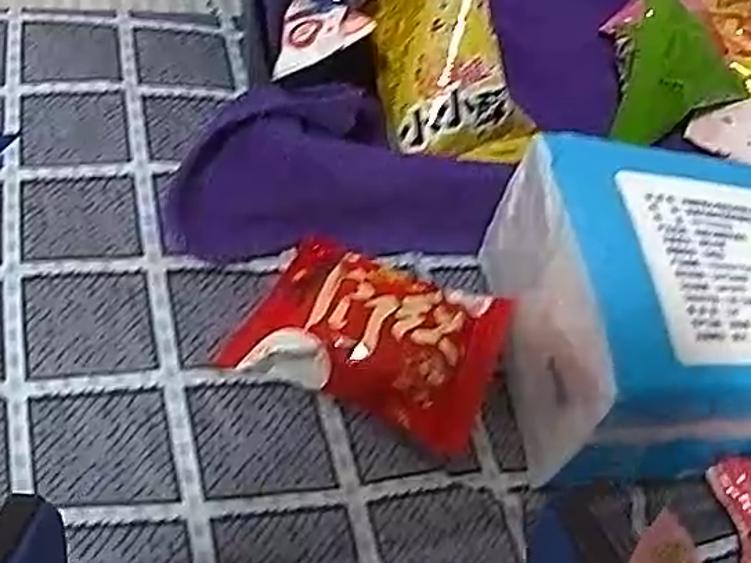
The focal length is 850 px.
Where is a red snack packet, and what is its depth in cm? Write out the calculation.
Pixel: (361, 332)
Endpoints: (259, 302), (488, 382)
Apparent size = sqrt((488 - 259)^2 + (382 - 302)^2) = 243 px
Actual size ≈ 6.8 cm
Depth = focal length * actual size / apparent size = 850 * 6.8 / 243 = 23.8 cm
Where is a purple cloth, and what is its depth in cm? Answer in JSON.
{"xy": [292, 163], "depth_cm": 24.2}
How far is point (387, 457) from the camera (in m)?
0.228
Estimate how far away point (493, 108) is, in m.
0.284
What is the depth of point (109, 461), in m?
0.210
